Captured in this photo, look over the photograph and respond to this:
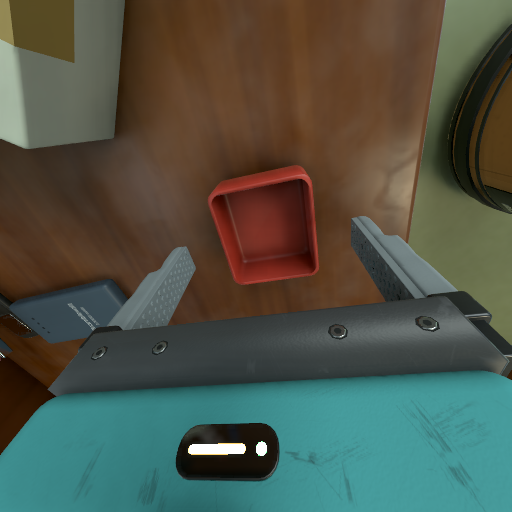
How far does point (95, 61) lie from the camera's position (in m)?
0.121

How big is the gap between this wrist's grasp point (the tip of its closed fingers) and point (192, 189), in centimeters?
8.0

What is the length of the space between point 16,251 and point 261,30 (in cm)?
29.3

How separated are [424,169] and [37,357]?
1.146 meters

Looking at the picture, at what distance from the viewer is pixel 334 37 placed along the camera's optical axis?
0.421ft

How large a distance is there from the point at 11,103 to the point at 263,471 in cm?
15.7

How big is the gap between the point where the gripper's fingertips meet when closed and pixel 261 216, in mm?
42

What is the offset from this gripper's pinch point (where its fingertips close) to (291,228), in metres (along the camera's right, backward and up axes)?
(0.023, -0.038, 0.016)

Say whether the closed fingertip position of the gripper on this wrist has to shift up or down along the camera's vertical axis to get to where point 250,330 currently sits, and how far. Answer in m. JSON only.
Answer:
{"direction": "down", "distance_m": 0.029}

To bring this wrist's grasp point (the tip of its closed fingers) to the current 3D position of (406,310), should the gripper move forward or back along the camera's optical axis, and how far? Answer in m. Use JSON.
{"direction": "back", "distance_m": 0.095}

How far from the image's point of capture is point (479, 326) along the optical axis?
0.207ft

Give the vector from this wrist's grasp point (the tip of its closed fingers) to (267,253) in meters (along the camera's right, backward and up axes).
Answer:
(0.004, -0.052, -0.005)

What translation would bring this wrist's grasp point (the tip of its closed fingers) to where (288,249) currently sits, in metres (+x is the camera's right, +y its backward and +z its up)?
(0.023, -0.049, -0.001)

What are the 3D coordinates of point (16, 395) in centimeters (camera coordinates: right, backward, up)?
(-38.3, -35.3, -22.3)

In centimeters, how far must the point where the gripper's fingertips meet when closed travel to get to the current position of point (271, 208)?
4.4

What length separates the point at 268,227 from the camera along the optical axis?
0.191 metres

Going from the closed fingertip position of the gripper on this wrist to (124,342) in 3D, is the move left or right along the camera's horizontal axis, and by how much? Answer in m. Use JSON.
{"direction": "left", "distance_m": 0.049}

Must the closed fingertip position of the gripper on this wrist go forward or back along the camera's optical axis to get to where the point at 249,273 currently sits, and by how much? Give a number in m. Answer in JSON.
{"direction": "forward", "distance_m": 0.041}

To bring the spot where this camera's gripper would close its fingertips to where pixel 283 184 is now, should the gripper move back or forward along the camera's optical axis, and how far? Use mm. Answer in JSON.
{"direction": "forward", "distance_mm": 19}

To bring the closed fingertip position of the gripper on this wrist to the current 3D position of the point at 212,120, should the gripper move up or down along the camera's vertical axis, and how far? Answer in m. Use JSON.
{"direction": "up", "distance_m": 0.087}
